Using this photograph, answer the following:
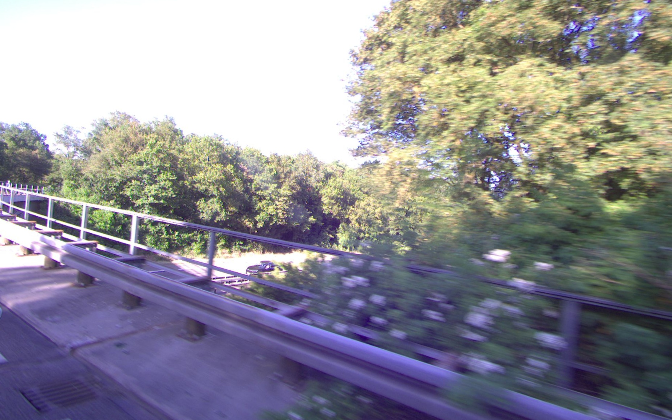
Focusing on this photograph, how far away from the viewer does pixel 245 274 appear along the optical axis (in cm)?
3478

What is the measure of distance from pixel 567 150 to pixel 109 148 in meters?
49.9

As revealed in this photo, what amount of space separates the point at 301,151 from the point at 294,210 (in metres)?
16.5

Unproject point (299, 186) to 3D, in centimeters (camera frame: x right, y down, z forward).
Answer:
(-682, -416, 6704)

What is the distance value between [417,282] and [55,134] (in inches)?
1973

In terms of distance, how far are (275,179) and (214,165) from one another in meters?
12.6

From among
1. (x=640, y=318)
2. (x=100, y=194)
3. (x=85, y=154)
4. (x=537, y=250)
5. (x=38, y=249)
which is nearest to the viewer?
(x=640, y=318)

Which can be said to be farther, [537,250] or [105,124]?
[105,124]

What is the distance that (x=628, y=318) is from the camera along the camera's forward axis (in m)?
2.79

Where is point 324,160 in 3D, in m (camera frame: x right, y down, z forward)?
(-2.21, -9.49, 71.71)

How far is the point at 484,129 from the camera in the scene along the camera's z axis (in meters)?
3.39

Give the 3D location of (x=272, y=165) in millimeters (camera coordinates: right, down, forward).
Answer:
(-10062, -6855, 57135)

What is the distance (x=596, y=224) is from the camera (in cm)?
449

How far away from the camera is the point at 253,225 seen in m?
51.9

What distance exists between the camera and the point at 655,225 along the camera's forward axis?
15.1 feet

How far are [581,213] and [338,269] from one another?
3.51 meters

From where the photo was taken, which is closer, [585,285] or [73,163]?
[585,285]

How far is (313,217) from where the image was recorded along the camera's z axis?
71.2 meters

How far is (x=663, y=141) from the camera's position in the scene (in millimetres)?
4142

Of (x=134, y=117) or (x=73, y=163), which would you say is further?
(x=134, y=117)

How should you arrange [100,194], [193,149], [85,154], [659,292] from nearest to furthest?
[659,292] < [100,194] < [85,154] < [193,149]

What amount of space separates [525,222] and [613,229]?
4.83 feet

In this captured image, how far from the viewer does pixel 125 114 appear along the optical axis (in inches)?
2164
